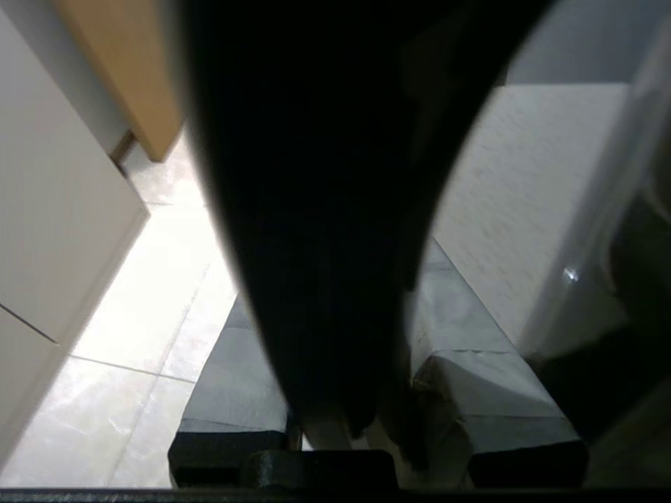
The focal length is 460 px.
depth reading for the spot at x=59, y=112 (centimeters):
118.6
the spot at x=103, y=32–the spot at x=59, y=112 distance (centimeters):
44.5
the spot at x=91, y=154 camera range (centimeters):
130.8
